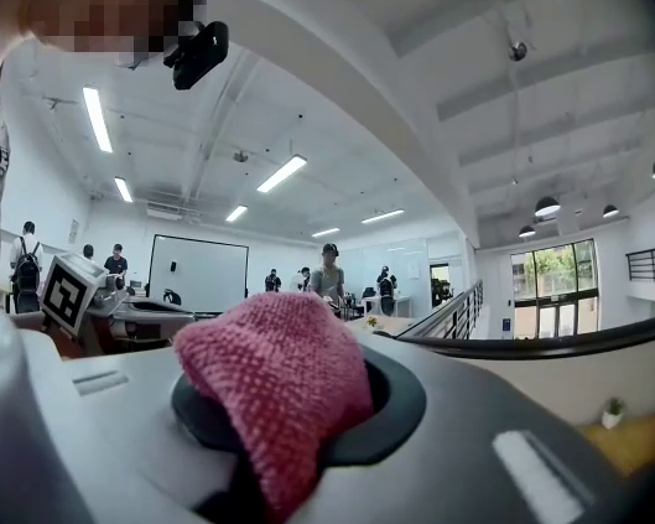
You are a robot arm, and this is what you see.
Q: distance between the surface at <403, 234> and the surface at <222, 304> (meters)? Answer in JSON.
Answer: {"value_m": 4.99}
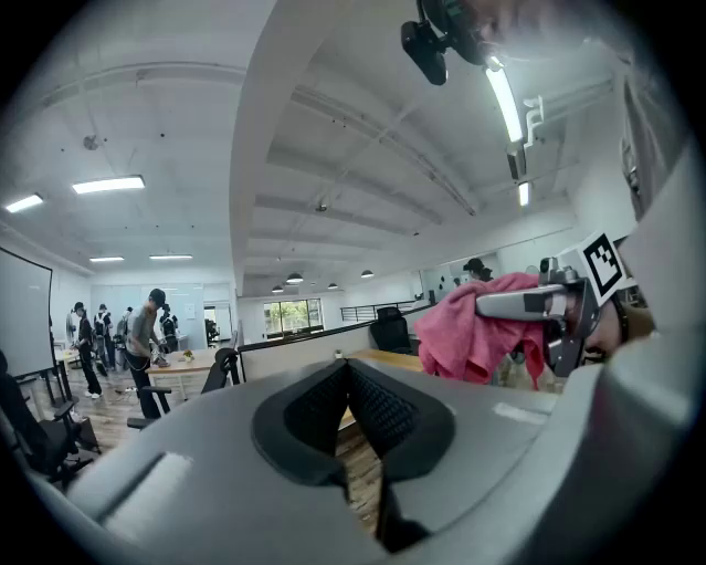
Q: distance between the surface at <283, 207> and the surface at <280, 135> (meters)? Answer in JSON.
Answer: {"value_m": 1.77}
